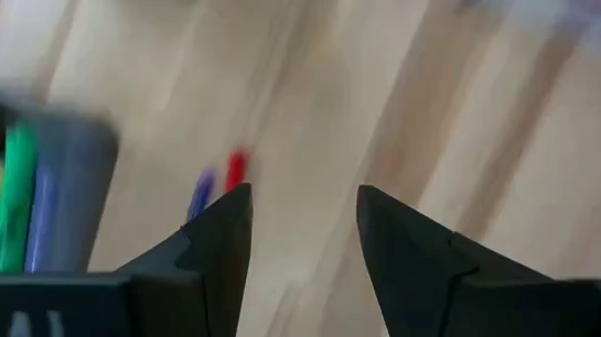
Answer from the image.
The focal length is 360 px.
> If one sentence says the purple marker near (200, 193) is not left of centre and another says the purple marker near (200, 193) is not right of centre, which sentence is correct, the second or the first?
the second
> If you push the purple marker near (200, 193) sideways from its right side, as seen from the camera, does it move away from the gripper or toward the gripper?
away from the gripper
